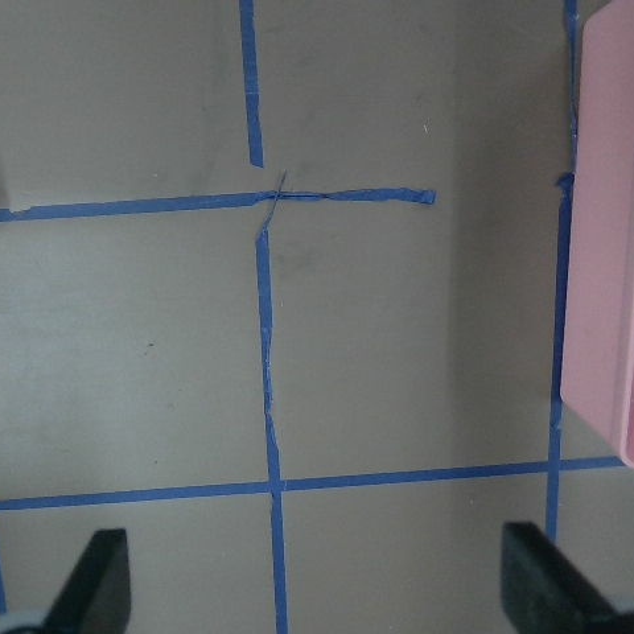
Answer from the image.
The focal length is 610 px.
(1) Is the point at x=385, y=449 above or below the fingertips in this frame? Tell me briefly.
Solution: The point at x=385, y=449 appears above the fingertips in the frame.
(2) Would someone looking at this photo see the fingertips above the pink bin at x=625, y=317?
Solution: No.
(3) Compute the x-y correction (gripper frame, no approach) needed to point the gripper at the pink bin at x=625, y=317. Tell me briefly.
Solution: Shift 21.9 cm to the right and 3.4 cm up.
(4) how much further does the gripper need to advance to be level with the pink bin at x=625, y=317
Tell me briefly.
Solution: I'd say 24.3 cm.
